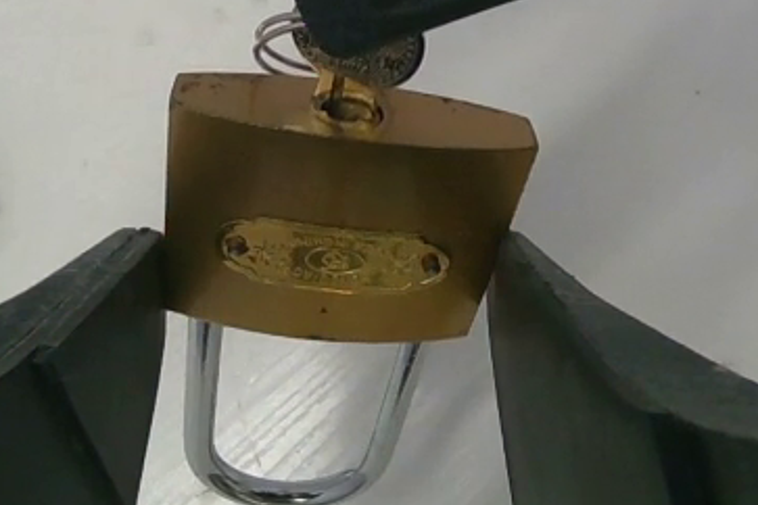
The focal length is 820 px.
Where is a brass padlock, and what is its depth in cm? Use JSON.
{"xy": [341, 207], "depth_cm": 12.5}
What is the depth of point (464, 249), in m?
0.13
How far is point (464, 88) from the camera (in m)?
0.30
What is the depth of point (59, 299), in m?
0.10
